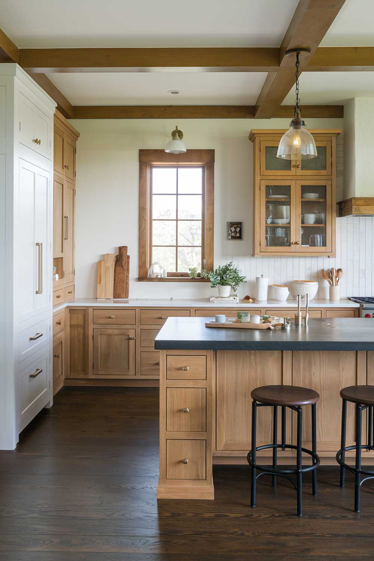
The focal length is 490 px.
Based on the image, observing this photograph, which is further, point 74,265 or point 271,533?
point 74,265

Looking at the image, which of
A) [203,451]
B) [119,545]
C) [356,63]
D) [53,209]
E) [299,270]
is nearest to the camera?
[119,545]

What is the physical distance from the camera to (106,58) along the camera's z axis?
3.84 metres

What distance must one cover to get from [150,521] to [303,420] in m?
1.15

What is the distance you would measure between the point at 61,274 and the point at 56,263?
0.13 meters

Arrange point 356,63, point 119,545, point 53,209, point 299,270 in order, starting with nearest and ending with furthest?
point 119,545, point 356,63, point 53,209, point 299,270

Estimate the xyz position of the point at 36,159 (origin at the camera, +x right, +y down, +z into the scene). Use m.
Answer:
(-1.23, -0.99, 3.98)

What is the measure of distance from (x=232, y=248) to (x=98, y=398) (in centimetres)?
223

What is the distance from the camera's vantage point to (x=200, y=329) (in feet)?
10.6

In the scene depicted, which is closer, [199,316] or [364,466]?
[364,466]

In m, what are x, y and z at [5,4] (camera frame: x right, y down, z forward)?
(-1.21, -1.84, 3.24)

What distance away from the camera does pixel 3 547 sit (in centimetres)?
233

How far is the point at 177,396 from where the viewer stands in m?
2.87

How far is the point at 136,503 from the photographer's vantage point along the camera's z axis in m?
2.75

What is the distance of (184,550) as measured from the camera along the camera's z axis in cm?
232

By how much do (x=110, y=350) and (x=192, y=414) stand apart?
7.99 ft

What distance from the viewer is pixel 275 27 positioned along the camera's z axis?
3.50m

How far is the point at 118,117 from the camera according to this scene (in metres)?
5.56

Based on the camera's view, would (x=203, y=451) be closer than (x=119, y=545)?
No

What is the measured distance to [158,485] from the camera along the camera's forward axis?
2.86 metres

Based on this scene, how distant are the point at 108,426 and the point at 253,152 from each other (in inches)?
134

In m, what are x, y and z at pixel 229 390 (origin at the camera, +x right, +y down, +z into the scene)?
(0.27, 0.70, 3.09)

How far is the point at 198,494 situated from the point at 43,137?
3.09 metres
